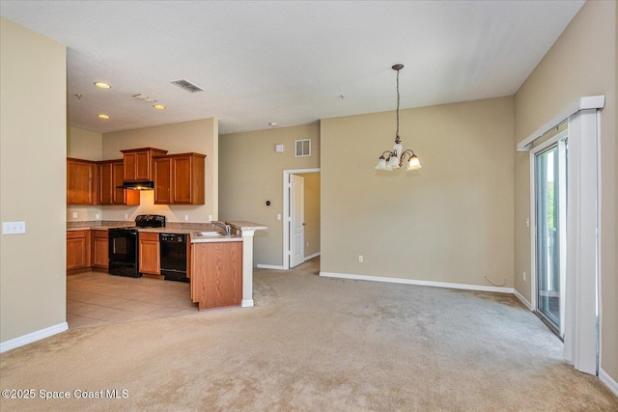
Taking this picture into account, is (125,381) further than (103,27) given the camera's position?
No

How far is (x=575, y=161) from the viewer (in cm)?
241

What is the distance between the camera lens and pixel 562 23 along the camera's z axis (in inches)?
108

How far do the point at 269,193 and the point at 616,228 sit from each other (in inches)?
209

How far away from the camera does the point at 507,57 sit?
3.36 m

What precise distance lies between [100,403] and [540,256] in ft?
15.2

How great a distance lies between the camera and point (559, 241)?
3156mm

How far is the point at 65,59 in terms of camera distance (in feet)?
10.3

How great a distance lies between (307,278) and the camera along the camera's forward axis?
18.0ft

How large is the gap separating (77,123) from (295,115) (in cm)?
442

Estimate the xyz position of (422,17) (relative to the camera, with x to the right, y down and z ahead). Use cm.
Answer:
(102, -169, 267)

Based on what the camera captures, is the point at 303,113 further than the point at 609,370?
Yes

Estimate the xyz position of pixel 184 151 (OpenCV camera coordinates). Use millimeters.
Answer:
(-2446, -1085, 5859)

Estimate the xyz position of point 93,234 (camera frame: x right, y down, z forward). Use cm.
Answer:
(-448, 60, 617)

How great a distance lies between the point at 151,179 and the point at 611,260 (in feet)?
21.4

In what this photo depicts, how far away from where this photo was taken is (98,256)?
6086 mm

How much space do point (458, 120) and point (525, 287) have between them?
266 cm

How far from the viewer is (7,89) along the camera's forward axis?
2701 millimetres

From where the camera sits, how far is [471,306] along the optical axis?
154 inches

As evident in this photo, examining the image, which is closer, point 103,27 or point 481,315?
point 103,27

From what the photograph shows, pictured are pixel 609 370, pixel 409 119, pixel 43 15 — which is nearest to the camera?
pixel 609 370

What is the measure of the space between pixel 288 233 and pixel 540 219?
4286mm

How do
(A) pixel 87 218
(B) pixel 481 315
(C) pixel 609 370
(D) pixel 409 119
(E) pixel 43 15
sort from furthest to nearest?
(A) pixel 87 218
(D) pixel 409 119
(B) pixel 481 315
(E) pixel 43 15
(C) pixel 609 370
